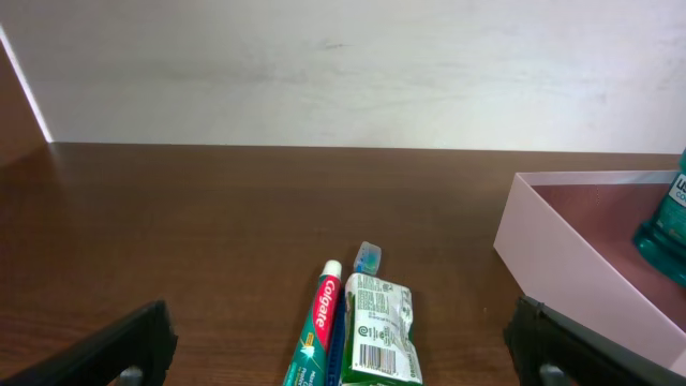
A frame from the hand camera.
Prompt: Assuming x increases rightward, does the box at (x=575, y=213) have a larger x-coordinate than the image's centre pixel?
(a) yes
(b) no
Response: a

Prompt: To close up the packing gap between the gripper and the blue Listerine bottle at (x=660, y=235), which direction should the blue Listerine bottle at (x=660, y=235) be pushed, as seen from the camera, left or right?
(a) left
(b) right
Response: a

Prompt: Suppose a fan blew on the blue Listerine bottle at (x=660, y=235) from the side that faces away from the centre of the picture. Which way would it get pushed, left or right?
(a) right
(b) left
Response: b

